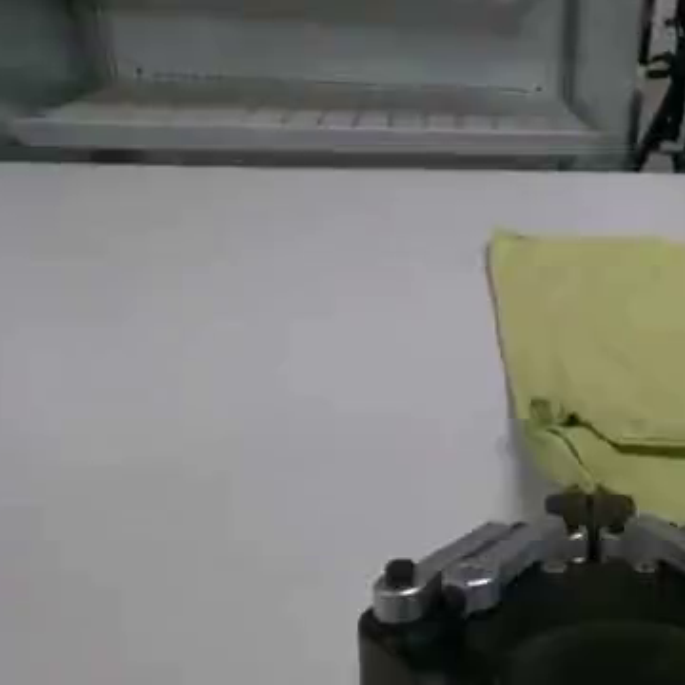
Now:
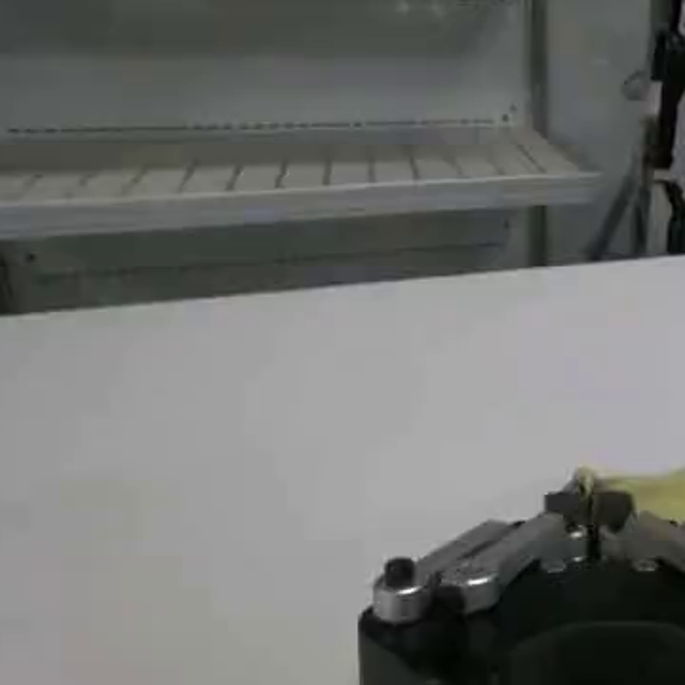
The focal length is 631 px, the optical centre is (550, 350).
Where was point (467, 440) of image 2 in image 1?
[451, 231]
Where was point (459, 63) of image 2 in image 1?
[505, 41]
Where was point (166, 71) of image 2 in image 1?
[274, 35]
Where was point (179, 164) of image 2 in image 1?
[283, 105]
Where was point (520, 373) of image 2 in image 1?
[489, 212]
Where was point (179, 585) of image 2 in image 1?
[307, 258]
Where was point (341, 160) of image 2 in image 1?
[403, 112]
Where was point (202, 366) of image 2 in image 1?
[312, 194]
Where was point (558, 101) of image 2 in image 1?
[582, 77]
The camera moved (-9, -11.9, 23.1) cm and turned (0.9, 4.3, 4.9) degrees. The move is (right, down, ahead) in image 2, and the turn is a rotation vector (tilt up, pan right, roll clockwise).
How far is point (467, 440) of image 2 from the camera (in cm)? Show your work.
In image 1: (451, 231)
Lens distortion: small
Without the rotation = (451, 231) rotated by (-0.9, -4.3, -4.9) degrees = (393, 251)
Shift in y = 251 - 440 = -189 px
Pixels from centre = 251 - 350 = -99 px
Depth = (focal length * move down - pixels from centre * move ahead) / shift = (631 * (-11.9) - (-99) * 23.1) / (-189) = (-7508.9 - (-2286.9)) / (-189) = -5222 / (-189) = 27.6 cm
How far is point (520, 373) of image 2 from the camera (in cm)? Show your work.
In image 1: (489, 212)
Lens distortion: small
Without the rotation = (489, 212) rotated by (-0.9, -4.3, -4.9) degrees = (430, 229)
Shift in y = 229 - 373 = -144 px
Pixels from centre = 229 - 350 = -121 px
Depth = (focal length * move down - pixels from centre * move ahead) / shift = (631 * (-11.9) - (-121) * 23.1) / (-144) = (-7508.9 - (-2795.1)) / (-144) = -4713.8 / (-144) = 32.7 cm
